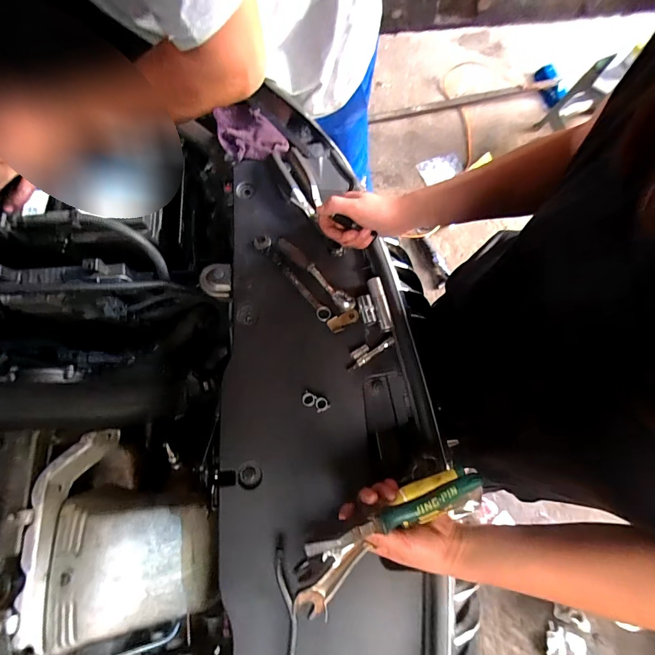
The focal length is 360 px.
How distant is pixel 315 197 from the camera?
55.9 cm

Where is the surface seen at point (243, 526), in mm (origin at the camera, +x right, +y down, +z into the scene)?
(-105, 248, 450)

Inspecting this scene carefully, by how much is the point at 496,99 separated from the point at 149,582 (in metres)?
2.03

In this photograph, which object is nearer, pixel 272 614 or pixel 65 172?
pixel 272 614

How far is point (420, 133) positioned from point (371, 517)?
5.525ft

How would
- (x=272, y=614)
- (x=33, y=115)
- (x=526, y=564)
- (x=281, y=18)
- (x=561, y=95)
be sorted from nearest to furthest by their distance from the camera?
1. (x=526, y=564)
2. (x=272, y=614)
3. (x=33, y=115)
4. (x=281, y=18)
5. (x=561, y=95)

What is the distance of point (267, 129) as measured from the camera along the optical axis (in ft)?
1.95

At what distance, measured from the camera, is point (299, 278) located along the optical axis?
0.52 m

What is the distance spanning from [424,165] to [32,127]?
1.44m

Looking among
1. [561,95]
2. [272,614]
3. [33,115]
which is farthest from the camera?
[561,95]

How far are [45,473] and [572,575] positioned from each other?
65.0 cm

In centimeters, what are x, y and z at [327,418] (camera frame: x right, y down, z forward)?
(0.0, 11.8, 46.6)

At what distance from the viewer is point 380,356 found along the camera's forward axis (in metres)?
0.49

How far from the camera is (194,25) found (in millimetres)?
390

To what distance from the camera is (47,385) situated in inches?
18.89

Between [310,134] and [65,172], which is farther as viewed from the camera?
[310,134]

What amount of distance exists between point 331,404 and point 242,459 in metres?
0.14

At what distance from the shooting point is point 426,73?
1668 millimetres

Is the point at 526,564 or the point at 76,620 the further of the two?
the point at 76,620

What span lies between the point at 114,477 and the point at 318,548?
16.97 inches

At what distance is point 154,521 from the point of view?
515 millimetres

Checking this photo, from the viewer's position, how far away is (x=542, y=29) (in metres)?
1.76

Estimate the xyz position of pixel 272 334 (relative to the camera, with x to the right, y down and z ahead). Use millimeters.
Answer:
(-77, 10, 508)
